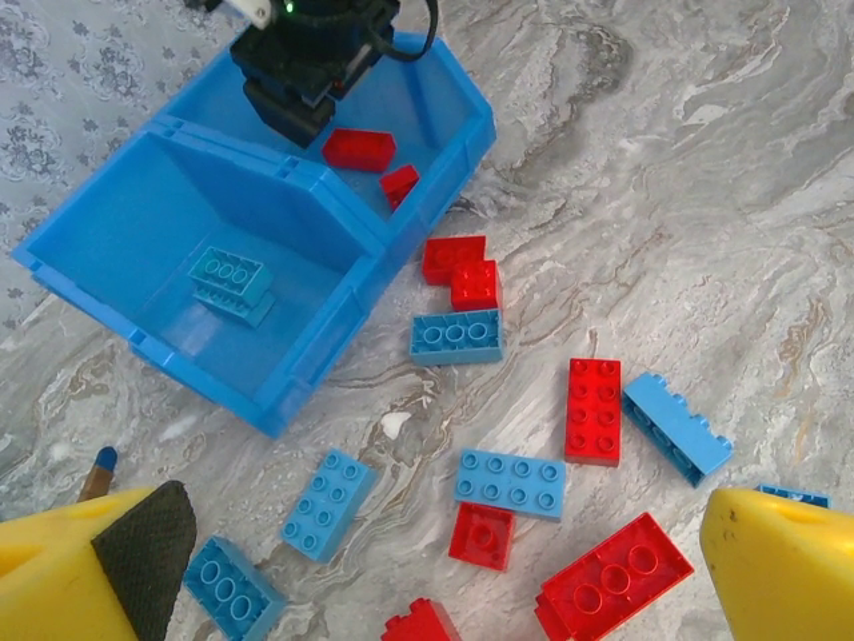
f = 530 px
Query: Straight-line distance, gripper fingertips to the mid-blue brick at (463, 337)? Round it.
Result: 11 inches
Query: side-to-side offset of the blue lego brick at (681, 434) from fingertips
Round it.
Result: right: 5 inches
Query: Teleop check — nudging the hand 4 inches forward, would it still be short of the blue lego brick at (681, 434)? Yes or no?
Result: yes
